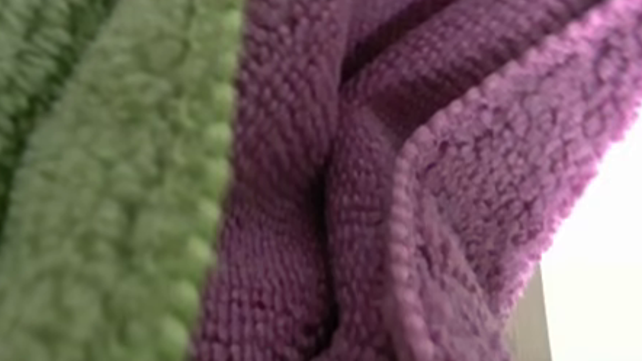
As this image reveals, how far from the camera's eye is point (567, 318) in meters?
0.469

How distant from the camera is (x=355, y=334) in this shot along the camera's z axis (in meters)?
0.064

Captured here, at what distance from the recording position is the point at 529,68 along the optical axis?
0.249 feet

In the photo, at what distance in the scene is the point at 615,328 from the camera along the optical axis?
1.431 feet

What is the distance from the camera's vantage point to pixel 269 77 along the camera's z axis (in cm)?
7.1

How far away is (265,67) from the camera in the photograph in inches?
2.76

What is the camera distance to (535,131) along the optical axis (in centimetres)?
8.0

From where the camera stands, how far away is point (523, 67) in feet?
0.248

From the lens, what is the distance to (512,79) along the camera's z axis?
0.248ft

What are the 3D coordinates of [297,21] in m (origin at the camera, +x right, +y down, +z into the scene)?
(-0.004, -0.024, 0.072)
